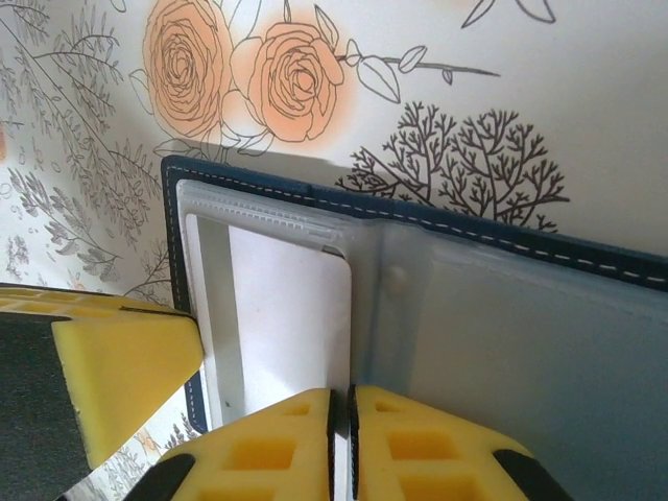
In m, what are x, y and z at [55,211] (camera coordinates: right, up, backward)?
(-0.135, 0.019, -0.193)

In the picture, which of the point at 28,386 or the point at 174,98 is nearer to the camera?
the point at 28,386

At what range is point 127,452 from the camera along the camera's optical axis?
0.216 meters

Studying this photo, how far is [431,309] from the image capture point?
8.2 centimetres

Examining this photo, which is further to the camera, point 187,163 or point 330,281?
point 187,163

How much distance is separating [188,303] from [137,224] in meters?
0.043

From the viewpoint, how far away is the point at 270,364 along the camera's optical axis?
0.112 metres

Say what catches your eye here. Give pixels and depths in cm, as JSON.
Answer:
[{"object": "white credit card", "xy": [287, 313], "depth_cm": 10.2}]

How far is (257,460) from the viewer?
71mm

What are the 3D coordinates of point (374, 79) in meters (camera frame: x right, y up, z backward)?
(0.007, 0.034, -0.081)

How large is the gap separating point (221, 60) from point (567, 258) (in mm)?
92

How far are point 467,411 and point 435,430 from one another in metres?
0.017

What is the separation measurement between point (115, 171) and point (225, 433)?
11.9cm

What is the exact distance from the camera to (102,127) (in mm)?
148

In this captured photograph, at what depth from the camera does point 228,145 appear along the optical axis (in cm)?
11.1

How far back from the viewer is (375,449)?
6.4 cm

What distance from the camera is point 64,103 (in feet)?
0.528
